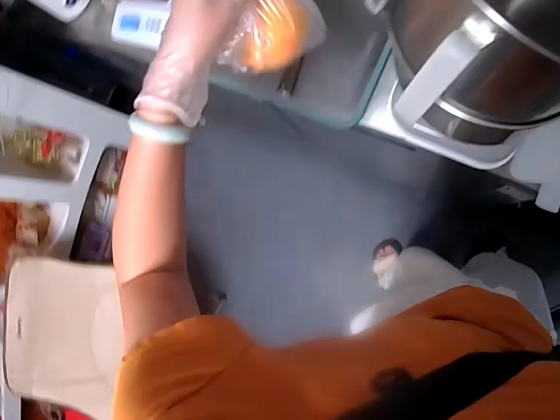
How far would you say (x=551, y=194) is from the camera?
0.505 metres

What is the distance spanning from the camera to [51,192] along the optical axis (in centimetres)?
132.0

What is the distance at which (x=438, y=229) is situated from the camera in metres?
1.393

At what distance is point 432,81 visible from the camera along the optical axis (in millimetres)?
256

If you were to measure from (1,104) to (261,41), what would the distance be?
836 millimetres

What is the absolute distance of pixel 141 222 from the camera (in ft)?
1.151

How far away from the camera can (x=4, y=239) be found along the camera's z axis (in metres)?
1.109

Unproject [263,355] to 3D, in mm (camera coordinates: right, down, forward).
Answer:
(-12, 89, 237)

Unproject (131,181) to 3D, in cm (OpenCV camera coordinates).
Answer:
(-13.4, -2.4, 34.5)

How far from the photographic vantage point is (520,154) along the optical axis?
1.691ft

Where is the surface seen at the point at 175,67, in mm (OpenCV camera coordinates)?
(-86, -111, 301)

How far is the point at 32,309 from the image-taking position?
1108 mm

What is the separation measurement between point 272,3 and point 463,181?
1160 millimetres

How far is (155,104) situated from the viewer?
30.9cm
